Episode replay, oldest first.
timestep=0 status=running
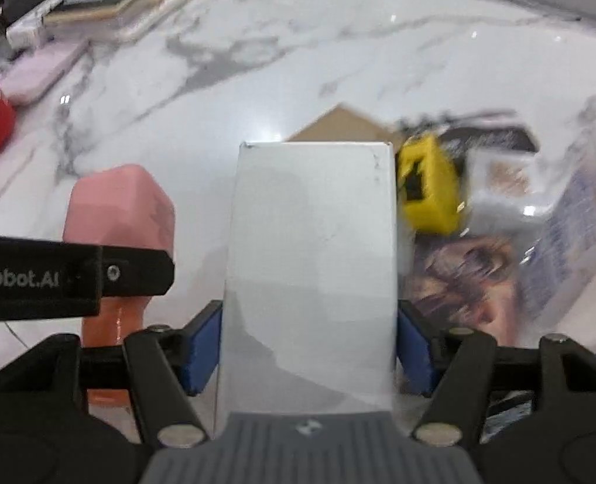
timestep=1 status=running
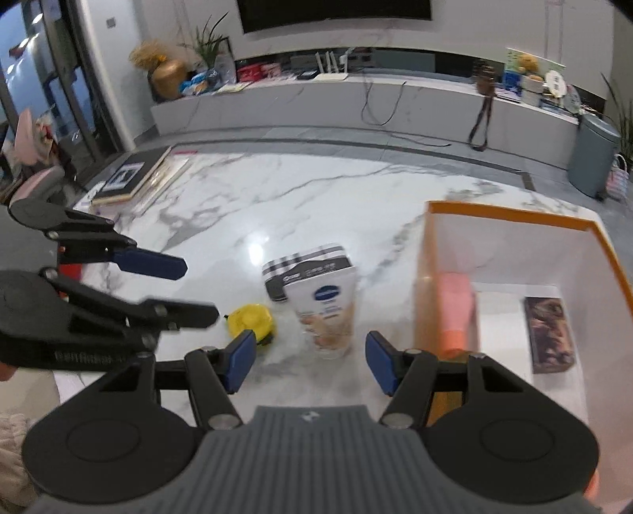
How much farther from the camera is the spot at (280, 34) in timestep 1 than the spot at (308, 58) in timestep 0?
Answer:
111.5 cm
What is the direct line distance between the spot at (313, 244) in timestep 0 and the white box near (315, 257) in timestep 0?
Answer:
Roughly 0.4 cm
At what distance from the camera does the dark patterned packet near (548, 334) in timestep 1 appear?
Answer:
Roughly 23.3 cm
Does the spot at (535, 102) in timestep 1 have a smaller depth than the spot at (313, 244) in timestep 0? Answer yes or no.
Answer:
No
